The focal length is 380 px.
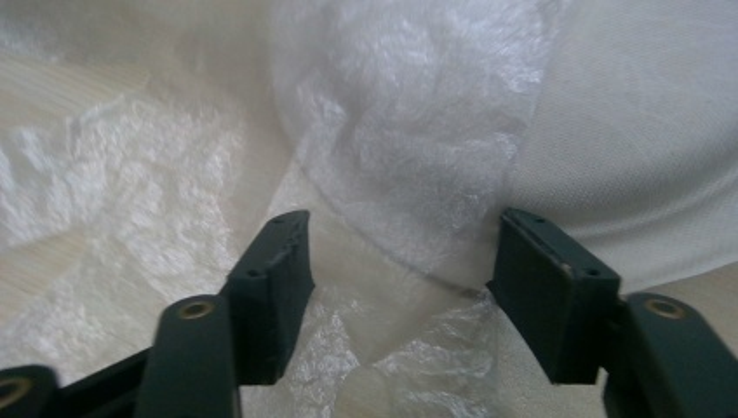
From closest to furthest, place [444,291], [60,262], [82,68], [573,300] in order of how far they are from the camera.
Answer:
1. [573,300]
2. [444,291]
3. [60,262]
4. [82,68]

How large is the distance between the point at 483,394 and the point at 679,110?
93mm

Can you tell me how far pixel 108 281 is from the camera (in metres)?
0.11

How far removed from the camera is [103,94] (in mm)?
138

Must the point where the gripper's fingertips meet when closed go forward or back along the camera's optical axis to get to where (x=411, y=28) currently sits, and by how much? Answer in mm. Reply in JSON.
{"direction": "forward", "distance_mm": 20}

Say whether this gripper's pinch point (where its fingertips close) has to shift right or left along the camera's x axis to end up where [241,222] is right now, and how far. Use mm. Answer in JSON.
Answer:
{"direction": "left", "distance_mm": 50}

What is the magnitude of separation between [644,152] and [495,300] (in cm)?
5.5

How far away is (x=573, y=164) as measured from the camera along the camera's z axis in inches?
3.97

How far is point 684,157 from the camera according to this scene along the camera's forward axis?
9.5 cm

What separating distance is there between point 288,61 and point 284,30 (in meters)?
0.01

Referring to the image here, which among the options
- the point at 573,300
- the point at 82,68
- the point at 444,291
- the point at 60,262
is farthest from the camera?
the point at 82,68

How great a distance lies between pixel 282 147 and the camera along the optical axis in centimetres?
13.4

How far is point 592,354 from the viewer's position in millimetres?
70

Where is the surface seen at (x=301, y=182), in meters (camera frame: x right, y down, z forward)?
(-0.021, -0.008, 0.120)

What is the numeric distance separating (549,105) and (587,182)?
0.093 feet

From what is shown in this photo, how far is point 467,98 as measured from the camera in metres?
0.12

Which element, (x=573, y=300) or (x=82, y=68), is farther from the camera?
(x=82, y=68)

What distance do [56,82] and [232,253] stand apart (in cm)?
9.8

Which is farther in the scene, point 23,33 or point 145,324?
point 23,33

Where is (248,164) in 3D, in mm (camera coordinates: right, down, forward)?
(-41, -15, 130)

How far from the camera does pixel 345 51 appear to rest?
131 mm

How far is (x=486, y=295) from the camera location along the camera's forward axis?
0.09 meters

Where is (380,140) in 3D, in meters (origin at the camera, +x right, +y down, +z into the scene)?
(0.004, -0.021, 0.114)

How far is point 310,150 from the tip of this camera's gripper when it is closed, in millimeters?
37

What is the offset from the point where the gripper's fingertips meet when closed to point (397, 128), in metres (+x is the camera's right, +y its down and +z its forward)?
(0.000, -0.031, 0.002)

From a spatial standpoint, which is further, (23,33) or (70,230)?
(23,33)
